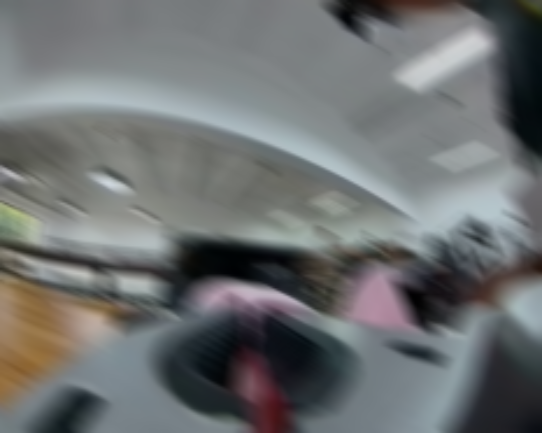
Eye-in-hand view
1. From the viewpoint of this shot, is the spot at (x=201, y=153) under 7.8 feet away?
No.
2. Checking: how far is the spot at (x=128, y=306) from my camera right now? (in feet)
~2.2 feet.
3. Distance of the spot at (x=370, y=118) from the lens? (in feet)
~9.4 feet.
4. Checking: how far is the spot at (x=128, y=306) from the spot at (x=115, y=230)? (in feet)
~21.8 feet.
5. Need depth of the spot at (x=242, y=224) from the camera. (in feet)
~24.4 feet.
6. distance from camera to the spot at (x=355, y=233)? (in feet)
~20.2 feet.
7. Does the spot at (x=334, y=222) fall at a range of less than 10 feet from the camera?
No.
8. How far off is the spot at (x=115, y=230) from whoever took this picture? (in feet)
~15.2 feet.
